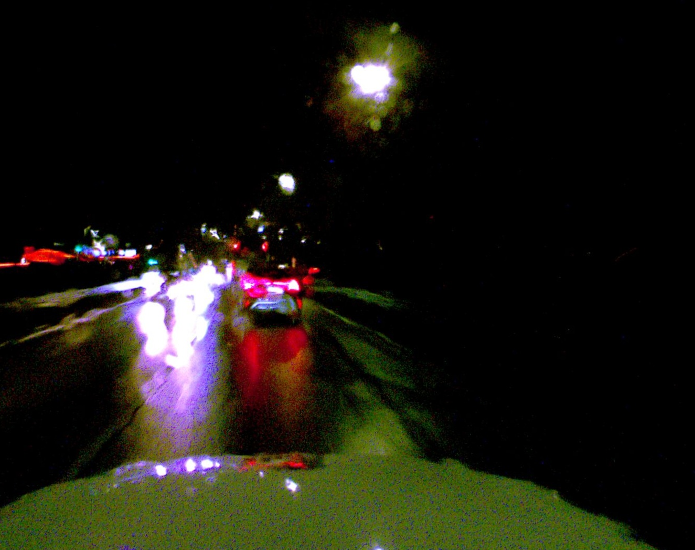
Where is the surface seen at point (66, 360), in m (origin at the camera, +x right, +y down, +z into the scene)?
(-4.52, 1.36, 7.72)

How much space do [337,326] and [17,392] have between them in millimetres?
7521

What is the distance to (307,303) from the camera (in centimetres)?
1342

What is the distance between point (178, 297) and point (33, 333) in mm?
9944

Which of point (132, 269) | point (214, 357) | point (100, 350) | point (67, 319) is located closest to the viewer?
point (214, 357)

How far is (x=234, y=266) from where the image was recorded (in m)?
33.0

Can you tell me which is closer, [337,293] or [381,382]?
[381,382]

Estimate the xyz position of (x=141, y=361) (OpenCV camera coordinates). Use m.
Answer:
(-3.25, 1.37, 7.77)

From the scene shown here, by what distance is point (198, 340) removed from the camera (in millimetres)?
9984

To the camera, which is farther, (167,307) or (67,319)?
(167,307)

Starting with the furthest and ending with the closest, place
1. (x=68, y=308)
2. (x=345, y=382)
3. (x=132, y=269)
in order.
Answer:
1. (x=132, y=269)
2. (x=68, y=308)
3. (x=345, y=382)

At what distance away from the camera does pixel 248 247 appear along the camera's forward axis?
33285 mm

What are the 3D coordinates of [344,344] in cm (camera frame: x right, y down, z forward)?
(-6, 127, 962)

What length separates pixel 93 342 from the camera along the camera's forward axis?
9557 millimetres

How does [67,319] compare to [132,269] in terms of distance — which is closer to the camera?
[67,319]

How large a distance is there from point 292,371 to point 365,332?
4114 mm

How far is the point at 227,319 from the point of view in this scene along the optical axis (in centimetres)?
1289

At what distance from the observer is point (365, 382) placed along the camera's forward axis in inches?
272

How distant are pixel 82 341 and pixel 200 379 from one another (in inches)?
173

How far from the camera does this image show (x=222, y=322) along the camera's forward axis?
1286 cm

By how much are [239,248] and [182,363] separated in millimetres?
25894

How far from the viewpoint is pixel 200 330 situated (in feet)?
37.2

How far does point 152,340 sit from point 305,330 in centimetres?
437
